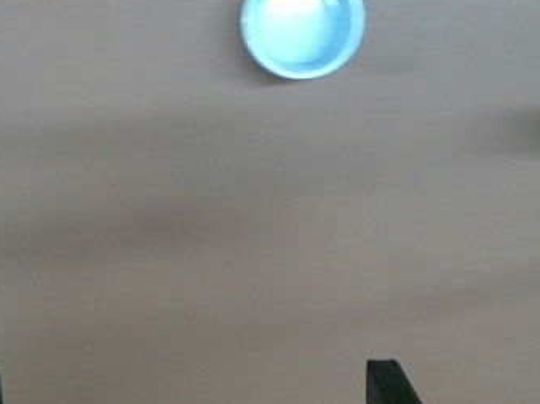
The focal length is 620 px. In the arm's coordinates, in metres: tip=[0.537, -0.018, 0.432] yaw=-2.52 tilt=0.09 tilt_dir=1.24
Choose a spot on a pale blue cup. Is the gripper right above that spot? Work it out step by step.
Pale blue cup: pixel (302, 21)
Where the gripper would land: (245, 133)
Offset right in the picture ≈ 0.053 m
Offset up in the picture ≈ 0.103 m
Picture right, in the arm's axes = (cos(yaw), sin(yaw)) = (cos(-2.52), sin(-2.52)) = (-0.813, -0.582)
Picture up, in the arm's axes = (-sin(yaw), cos(yaw)) = (0.582, -0.813)
Move = offset right * picture right + offset up * picture up = 0.053 * (-0.813, -0.582) + 0.103 * (0.582, -0.813) = (0.017, -0.115) m
Target = tip + move = (0.537, -0.018) + (0.017, -0.115) = (0.554, -0.133) m
Length of the move = sqrt(0.017^2 + (-0.115)^2) = 0.116 m
Lined up (within 0.02 m)? 0.116 >= 0.02, so no
